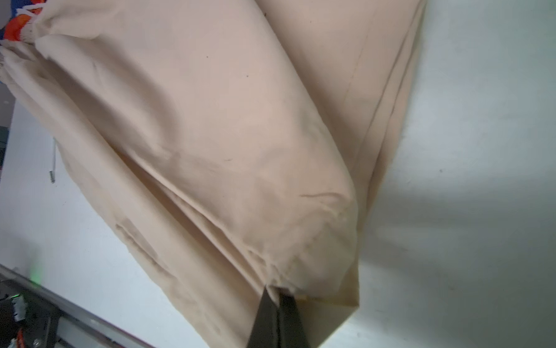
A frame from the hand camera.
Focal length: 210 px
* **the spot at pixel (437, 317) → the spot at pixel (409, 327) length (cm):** 1.6
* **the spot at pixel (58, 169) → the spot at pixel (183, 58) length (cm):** 32.5
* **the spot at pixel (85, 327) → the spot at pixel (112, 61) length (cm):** 29.2
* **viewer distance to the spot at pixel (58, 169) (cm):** 33.6
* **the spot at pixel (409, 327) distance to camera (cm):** 12.0
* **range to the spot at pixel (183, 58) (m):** 0.182
